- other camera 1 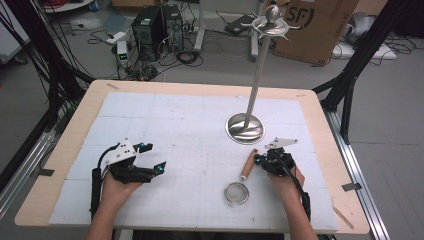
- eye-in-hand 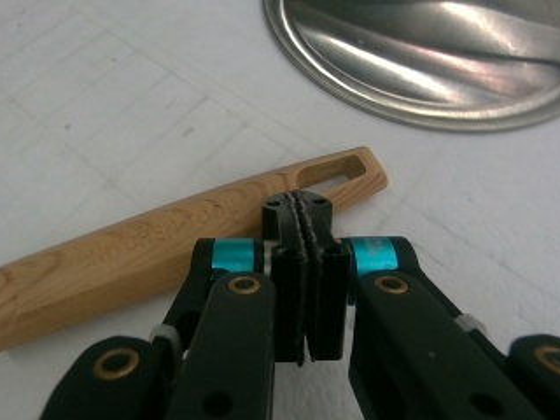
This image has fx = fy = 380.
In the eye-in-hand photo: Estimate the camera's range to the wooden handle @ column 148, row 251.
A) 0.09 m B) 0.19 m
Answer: A) 0.09 m
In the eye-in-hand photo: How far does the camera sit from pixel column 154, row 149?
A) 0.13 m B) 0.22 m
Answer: A) 0.13 m
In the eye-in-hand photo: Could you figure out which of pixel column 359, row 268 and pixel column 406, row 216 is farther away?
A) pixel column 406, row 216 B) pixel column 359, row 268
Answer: A) pixel column 406, row 216
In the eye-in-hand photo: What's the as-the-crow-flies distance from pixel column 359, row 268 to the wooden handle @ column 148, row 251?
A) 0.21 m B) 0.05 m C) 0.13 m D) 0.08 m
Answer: B) 0.05 m
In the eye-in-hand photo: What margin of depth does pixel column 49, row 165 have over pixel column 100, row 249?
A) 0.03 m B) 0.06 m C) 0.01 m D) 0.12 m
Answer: A) 0.03 m
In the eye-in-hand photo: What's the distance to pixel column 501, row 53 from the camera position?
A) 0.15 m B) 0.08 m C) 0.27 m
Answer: A) 0.15 m
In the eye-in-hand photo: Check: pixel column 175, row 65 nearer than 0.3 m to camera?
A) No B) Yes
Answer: B) Yes
